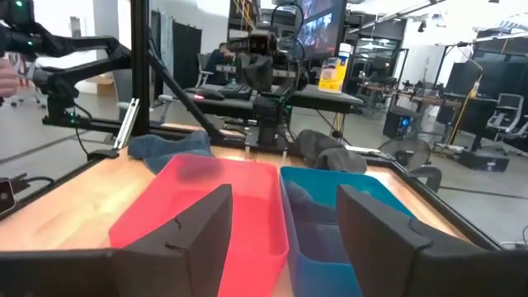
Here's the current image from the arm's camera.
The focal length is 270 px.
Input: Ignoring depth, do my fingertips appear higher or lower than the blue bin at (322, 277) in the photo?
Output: higher
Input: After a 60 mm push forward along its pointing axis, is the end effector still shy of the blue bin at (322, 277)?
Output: yes
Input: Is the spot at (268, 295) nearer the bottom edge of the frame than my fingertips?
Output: yes
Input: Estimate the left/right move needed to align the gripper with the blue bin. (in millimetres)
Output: right by 50 mm
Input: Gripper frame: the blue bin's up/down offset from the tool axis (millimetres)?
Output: down by 160 mm
